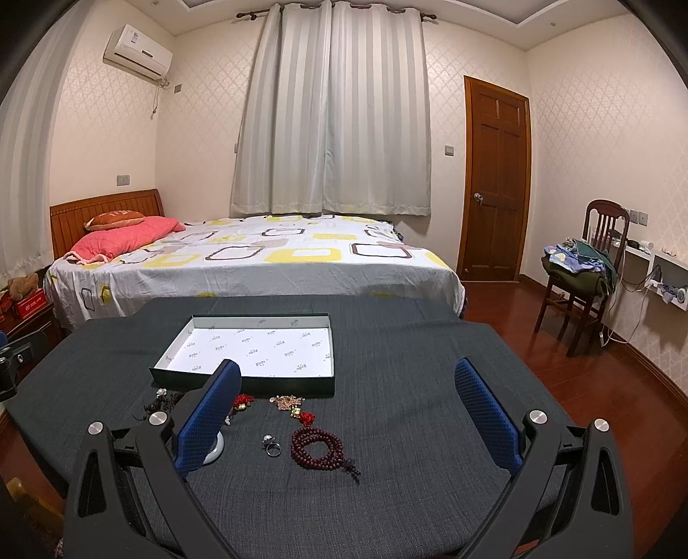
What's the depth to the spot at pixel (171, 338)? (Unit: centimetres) roughly 49.8cm
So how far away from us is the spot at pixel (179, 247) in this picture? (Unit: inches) roughly 44.6in
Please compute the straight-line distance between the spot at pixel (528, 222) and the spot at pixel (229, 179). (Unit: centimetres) roughly 296.4cm
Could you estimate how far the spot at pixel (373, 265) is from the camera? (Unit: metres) roughly 0.804m
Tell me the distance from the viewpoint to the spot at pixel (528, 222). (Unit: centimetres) roughly 225.9cm
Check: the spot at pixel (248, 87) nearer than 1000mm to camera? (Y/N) N
